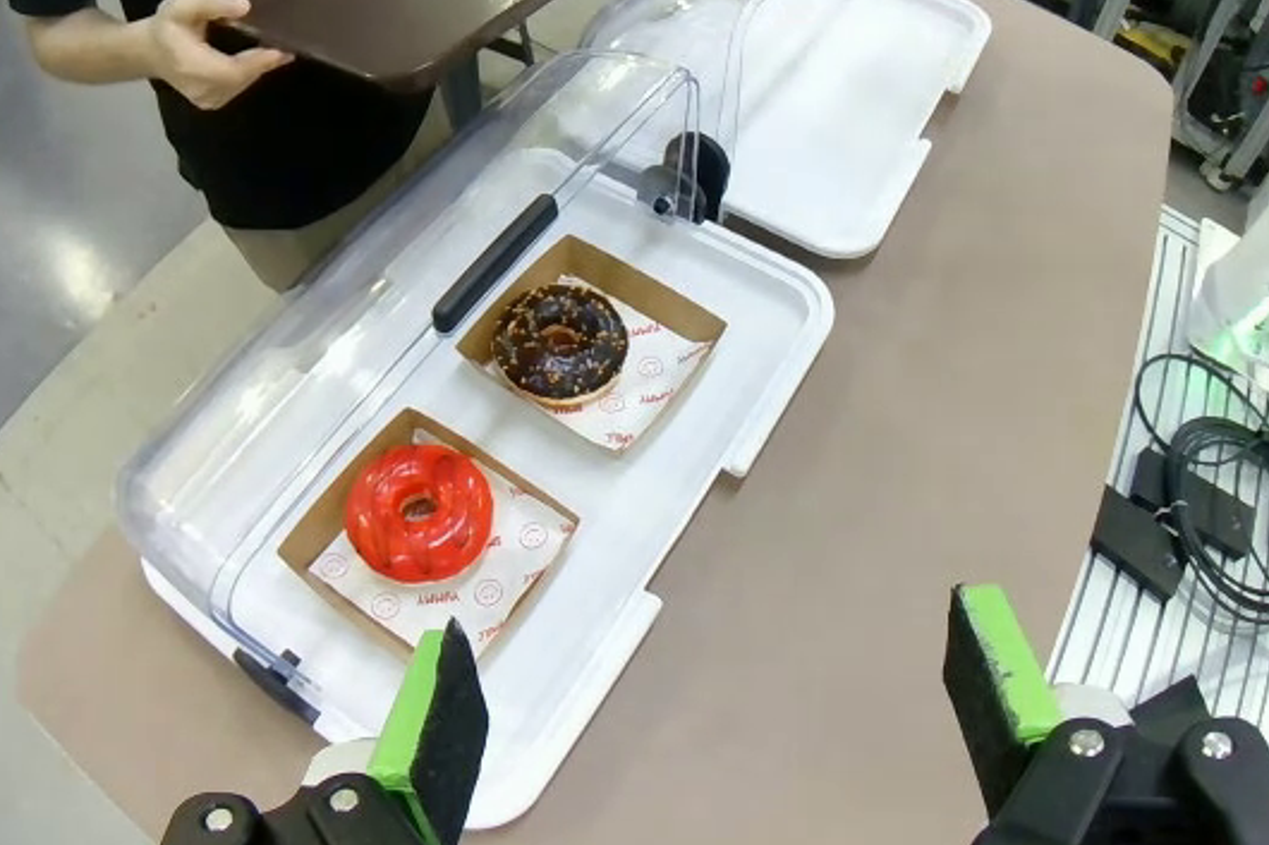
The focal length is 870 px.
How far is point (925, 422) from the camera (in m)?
0.609
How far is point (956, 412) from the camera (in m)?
0.616
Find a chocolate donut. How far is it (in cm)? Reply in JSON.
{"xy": [563, 341], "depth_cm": 59.5}
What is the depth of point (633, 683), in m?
0.497
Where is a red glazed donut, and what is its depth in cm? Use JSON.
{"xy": [420, 503], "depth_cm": 52.1}
